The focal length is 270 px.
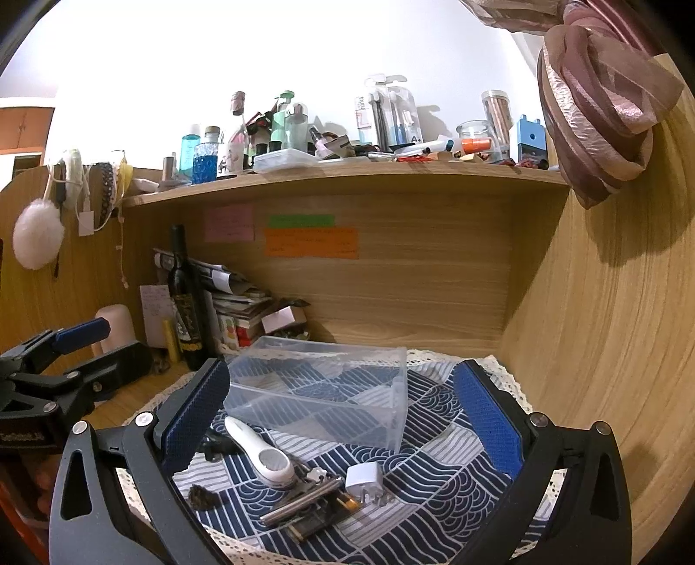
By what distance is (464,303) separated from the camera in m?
0.505

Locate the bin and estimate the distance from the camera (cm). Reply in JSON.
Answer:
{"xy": [322, 391], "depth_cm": 42.6}

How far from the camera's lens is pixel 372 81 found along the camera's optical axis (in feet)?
1.317

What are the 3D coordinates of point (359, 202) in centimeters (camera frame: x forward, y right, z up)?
(50.9, 3.7, 16.8)

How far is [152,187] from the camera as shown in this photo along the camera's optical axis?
427 mm

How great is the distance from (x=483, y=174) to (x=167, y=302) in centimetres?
61.8

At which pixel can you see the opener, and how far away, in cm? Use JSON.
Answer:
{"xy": [259, 452], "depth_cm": 25.1}

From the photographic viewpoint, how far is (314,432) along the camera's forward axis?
12.30 inches

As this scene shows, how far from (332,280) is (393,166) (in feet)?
1.045

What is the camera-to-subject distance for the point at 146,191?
42.2 centimetres

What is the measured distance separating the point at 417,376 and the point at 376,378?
7.5 cm

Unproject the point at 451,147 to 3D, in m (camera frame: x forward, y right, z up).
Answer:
(0.290, 0.144, 0.180)

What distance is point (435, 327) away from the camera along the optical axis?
20.97 inches

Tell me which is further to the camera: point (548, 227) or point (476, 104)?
point (476, 104)

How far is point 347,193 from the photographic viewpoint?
1.608ft

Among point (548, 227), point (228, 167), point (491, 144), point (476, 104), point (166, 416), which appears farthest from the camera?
point (476, 104)

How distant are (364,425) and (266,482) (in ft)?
0.441

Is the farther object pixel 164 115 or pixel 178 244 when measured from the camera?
pixel 164 115

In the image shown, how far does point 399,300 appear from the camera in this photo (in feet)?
1.768
